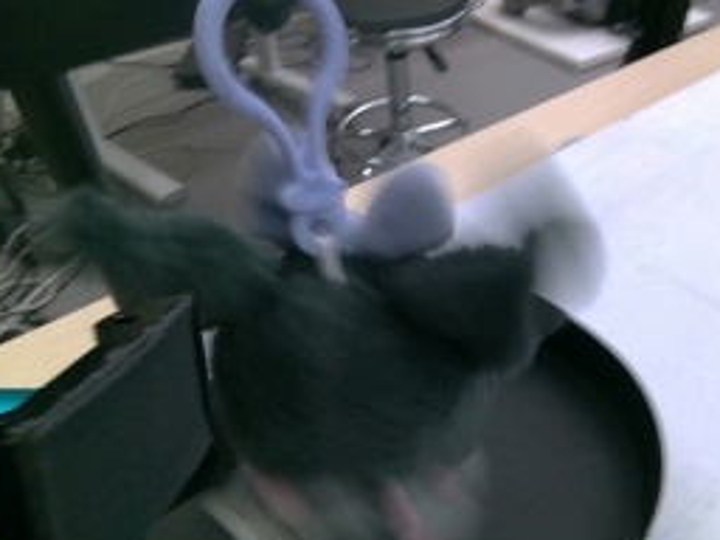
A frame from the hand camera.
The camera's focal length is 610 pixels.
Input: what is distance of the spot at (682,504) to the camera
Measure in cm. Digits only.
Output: 21.7
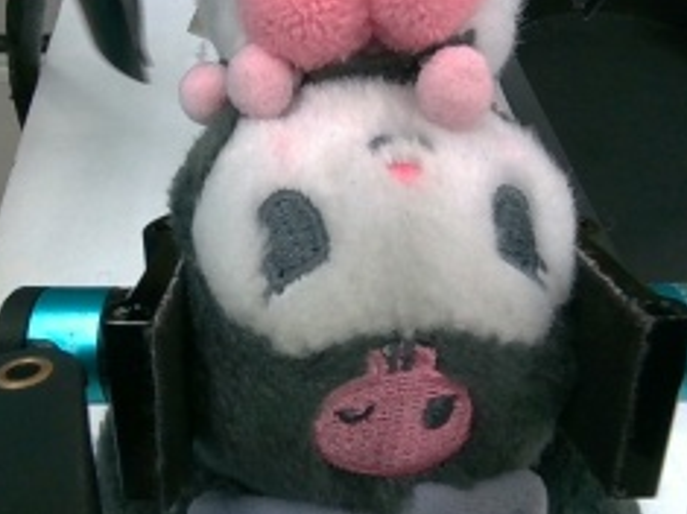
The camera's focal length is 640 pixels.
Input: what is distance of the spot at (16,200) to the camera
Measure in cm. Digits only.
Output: 32.8
